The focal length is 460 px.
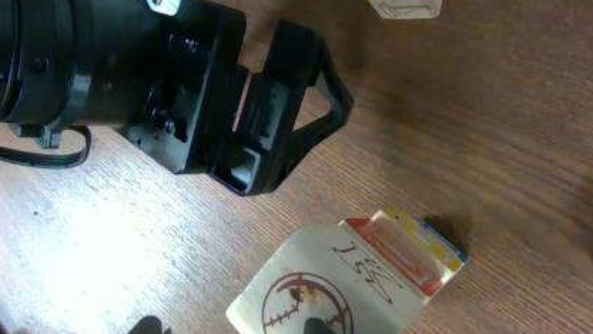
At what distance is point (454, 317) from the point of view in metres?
0.23

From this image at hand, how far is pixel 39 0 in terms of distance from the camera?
139 millimetres

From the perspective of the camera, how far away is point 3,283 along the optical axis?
1.284 feet

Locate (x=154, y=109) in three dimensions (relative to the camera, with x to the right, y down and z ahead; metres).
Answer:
(-0.058, -0.024, 0.184)

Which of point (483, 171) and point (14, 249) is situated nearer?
point (483, 171)

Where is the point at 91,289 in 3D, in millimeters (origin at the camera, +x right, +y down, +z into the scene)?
(-159, 95, 340)

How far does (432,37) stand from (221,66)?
0.412 ft

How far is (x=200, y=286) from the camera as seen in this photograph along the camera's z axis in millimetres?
296

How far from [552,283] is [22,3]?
0.772 feet

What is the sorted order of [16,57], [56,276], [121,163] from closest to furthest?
[16,57]
[121,163]
[56,276]

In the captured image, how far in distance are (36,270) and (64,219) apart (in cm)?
5.9

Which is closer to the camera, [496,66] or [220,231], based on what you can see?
[496,66]

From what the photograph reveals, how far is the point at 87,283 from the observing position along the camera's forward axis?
1.123ft

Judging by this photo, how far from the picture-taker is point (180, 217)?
1.009 feet

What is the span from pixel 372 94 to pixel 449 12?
54 mm

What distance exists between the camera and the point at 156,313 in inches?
12.26

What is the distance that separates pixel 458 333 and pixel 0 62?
22.3 cm

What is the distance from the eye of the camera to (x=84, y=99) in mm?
157

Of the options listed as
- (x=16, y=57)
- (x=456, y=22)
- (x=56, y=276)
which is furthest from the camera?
(x=56, y=276)

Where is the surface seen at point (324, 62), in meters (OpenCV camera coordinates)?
(0.010, -0.042, 0.190)

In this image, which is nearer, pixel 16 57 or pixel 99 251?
pixel 16 57

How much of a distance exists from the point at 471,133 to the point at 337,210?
0.254 feet

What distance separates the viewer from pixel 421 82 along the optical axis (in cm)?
24.6
